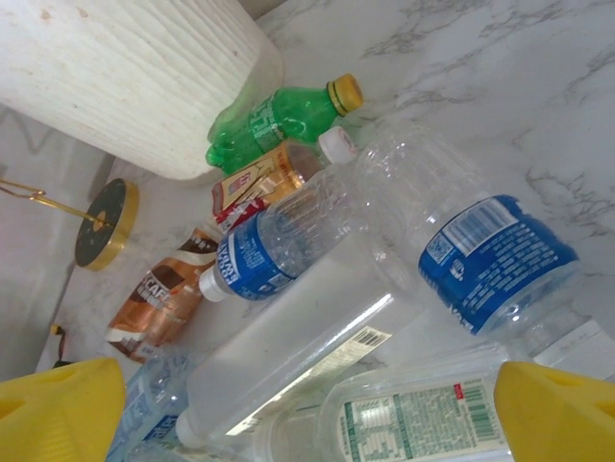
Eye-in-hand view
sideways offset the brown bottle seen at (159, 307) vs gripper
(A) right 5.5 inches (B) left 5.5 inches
(B)
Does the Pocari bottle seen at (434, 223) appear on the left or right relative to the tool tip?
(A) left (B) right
(B)
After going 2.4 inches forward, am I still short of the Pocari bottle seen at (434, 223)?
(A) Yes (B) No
(A)
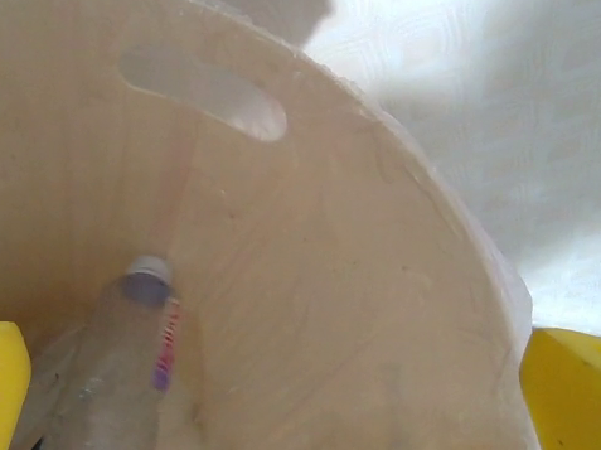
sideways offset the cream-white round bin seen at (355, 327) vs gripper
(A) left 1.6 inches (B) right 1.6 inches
(B)
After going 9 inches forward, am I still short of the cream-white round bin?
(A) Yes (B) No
(B)
